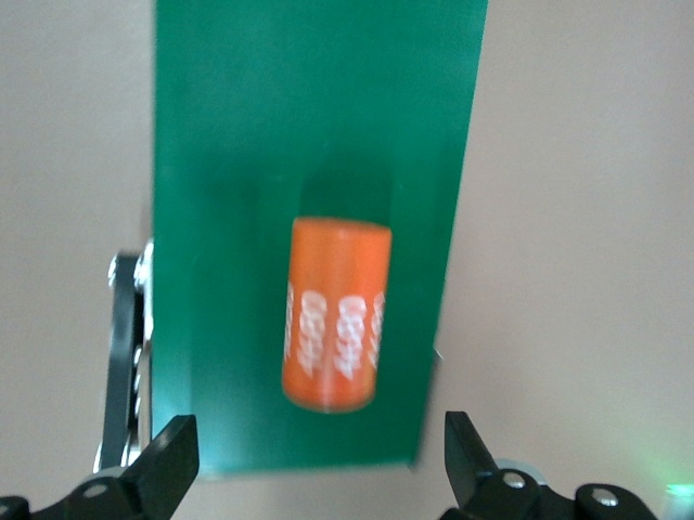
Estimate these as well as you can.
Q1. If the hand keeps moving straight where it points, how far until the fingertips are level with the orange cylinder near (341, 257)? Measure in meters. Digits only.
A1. 0.015

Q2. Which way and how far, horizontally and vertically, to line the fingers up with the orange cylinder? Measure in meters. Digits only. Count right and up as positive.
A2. +0.006, +0.064

